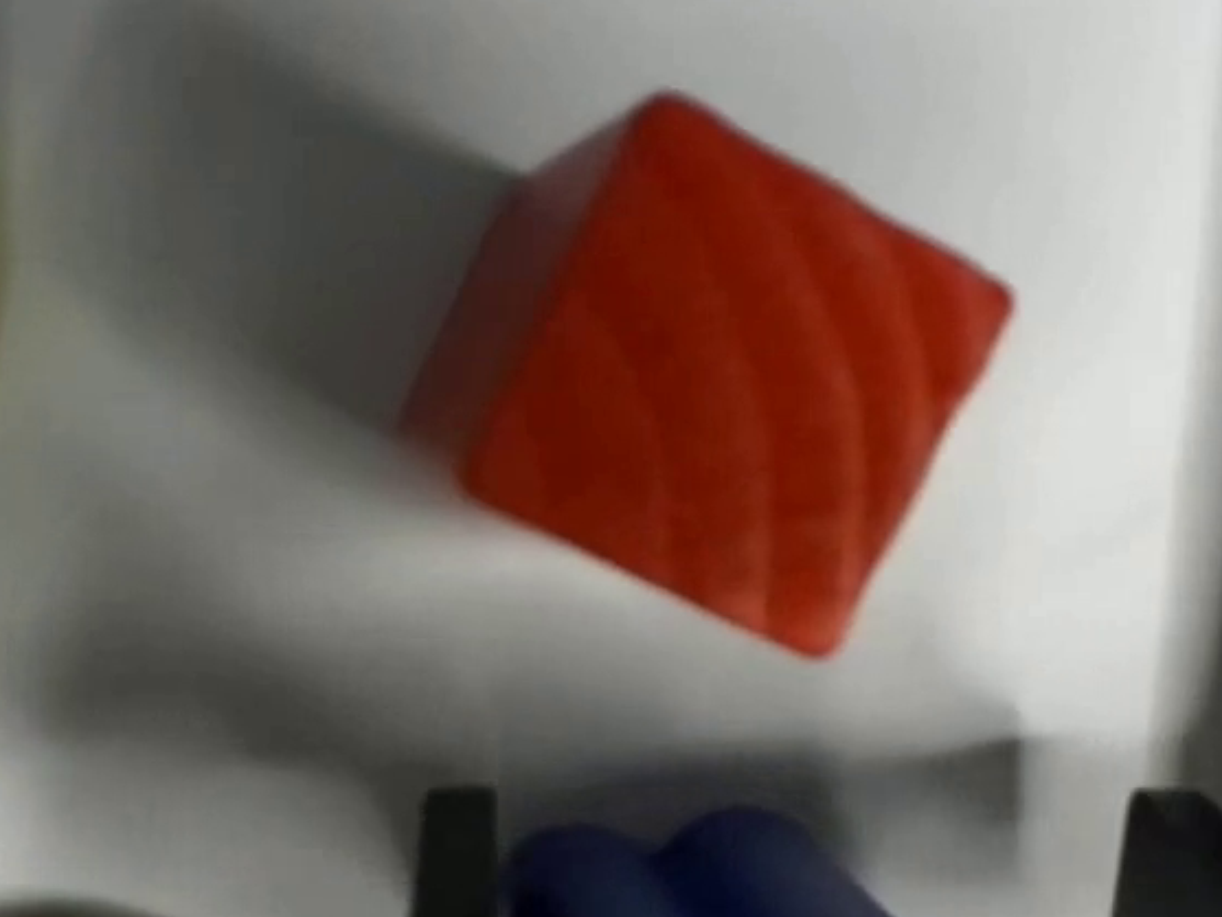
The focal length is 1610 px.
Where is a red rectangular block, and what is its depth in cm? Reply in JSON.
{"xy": [718, 343], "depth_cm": 10.3}
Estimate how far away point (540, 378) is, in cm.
10.3
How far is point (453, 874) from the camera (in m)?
0.14
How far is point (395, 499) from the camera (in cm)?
15.9
